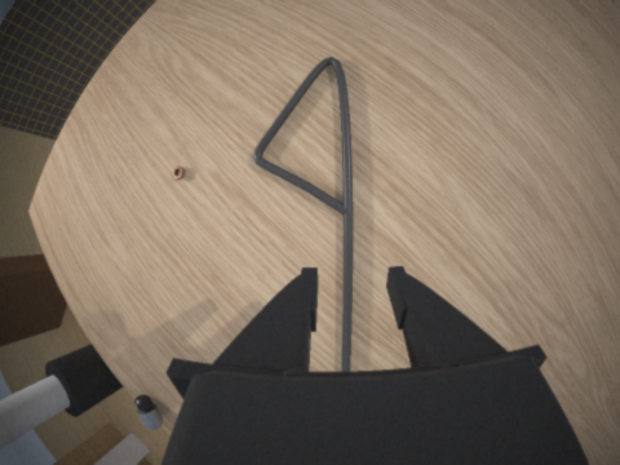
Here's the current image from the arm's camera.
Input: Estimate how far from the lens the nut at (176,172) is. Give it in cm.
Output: 20.2cm
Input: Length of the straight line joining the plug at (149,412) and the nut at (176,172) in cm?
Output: 23.1cm
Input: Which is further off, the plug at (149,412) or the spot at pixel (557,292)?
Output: the plug at (149,412)
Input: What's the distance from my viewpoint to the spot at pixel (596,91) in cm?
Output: 13.7cm
